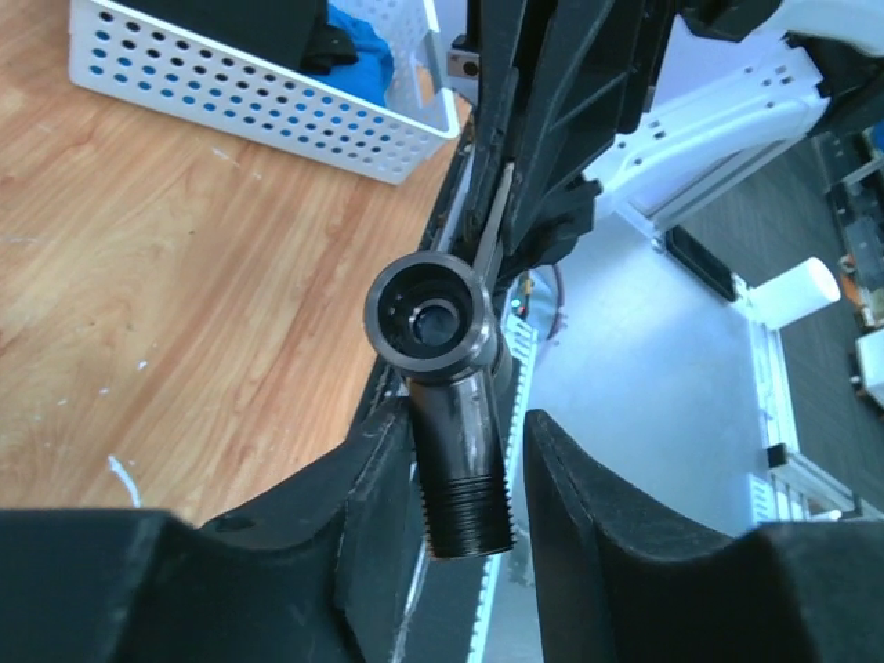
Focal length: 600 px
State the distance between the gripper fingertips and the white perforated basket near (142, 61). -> 39.6 cm
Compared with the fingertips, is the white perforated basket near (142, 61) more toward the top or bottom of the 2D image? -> top
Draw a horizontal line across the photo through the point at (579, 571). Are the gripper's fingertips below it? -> no
